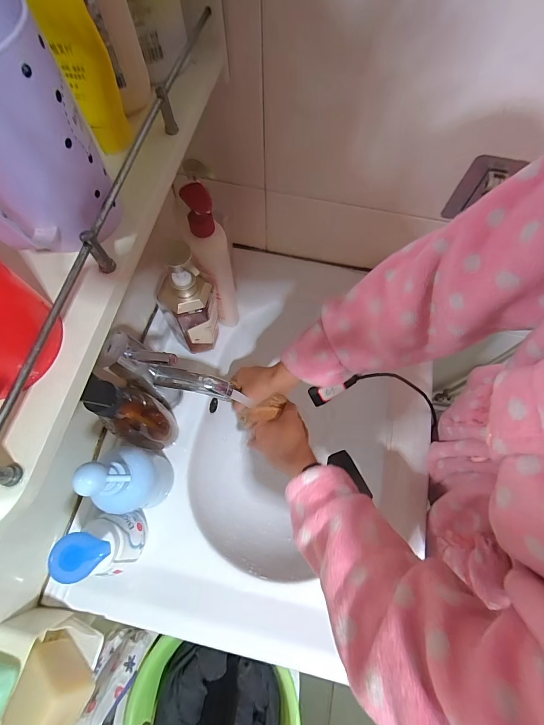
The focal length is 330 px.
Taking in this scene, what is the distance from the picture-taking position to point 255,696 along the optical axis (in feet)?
2.206

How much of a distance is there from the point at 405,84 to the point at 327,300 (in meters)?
0.357

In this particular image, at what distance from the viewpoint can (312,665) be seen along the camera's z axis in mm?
402

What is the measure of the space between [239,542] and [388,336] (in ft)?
1.274

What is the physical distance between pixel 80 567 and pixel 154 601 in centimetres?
15.5

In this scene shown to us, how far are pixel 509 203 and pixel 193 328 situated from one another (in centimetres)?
38.6

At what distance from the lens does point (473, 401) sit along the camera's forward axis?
43.6 cm

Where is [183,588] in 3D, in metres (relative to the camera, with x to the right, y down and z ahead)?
(-0.118, 0.302, 0.438)

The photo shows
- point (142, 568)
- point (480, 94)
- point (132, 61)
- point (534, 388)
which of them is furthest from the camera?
point (142, 568)

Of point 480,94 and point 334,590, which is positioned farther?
point 480,94

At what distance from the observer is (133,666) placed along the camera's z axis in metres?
0.493

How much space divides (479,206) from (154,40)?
1.034ft

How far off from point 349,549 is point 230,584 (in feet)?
0.793

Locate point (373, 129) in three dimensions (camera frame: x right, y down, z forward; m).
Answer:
(0.124, -0.285, 0.399)

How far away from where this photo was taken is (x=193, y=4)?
0.305 m

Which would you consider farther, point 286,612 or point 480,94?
point 286,612

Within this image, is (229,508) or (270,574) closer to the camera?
(270,574)

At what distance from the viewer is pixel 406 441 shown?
51.1 centimetres

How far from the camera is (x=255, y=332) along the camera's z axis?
640 mm

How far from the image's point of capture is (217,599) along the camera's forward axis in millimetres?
434

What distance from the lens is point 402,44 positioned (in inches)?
12.45

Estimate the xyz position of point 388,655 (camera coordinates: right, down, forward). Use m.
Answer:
(0.078, 0.195, 0.218)

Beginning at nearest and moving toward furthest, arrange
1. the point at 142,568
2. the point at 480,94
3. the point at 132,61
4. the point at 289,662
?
the point at 132,61 → the point at 480,94 → the point at 289,662 → the point at 142,568
